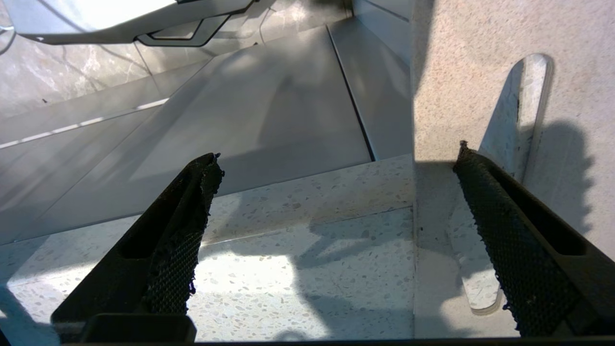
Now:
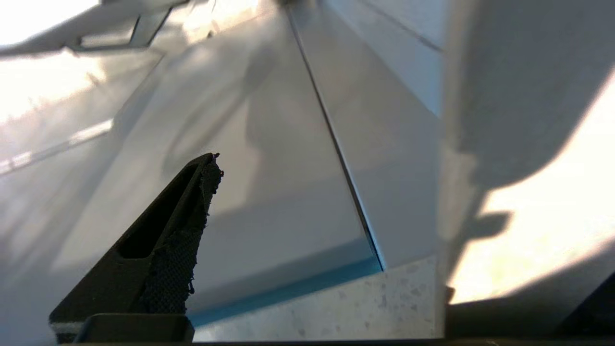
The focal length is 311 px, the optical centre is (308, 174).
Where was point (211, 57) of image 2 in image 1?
[255, 60]
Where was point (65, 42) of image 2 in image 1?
[137, 36]
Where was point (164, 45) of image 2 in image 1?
[216, 48]
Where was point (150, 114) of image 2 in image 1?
[203, 94]
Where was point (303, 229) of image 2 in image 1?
[325, 158]
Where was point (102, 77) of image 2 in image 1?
[157, 71]
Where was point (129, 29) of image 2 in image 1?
[192, 30]
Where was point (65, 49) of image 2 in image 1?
[136, 42]
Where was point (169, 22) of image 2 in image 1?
[223, 29]
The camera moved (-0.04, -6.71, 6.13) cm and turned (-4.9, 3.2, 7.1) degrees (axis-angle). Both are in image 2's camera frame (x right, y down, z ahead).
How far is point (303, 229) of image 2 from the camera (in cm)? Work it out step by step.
Same point in image 1: (325, 158)
Lens distortion: small
Without the rotation = (325, 158) rotated by (4.9, -3.2, -7.1) degrees = (304, 130)
Disparity in y = 130 − 229 = -99 px
Pixels from centre = 130 − 174 = -44 px
Depth = (focal length × move down − pixels from centre × move ahead) / disparity = (311 × (-6.71) − (-44) × 6.13) / (-99) = (-2086.81 − (-269.72)) / (-99) = -1817.09 / (-99) = 18.4 cm
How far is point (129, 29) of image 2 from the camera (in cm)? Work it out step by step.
Same point in image 1: (192, 30)
Lens distortion: small
Without the rotation = (192, 30) rotated by (4.9, -3.2, -7.1) degrees = (146, 10)
Disparity in y = 10 − 29 = -19 px
Pixels from centre = 10 − 174 = -164 px
Depth = (focal length × move down − pixels from centre × move ahead) / disparity = (311 × (-6.71) − (-164) × 6.13) / (-19) = (-2086.81 − (-1005.32)) / (-19) = -1081.49 / (-19) = 56.9 cm
